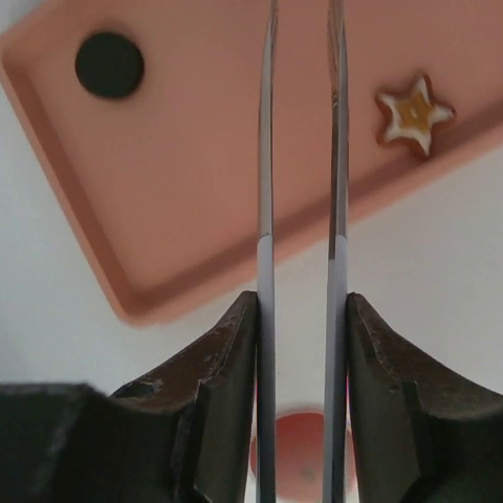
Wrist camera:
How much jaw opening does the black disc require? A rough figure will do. About 5 cm
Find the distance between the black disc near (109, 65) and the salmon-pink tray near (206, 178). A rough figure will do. About 10 cm
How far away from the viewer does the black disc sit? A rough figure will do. About 31 cm
